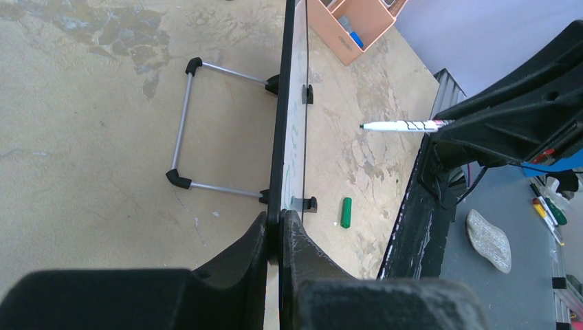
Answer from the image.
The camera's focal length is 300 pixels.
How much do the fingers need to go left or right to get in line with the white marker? Right: 0.124 meters.
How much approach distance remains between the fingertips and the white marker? 0.116 meters.
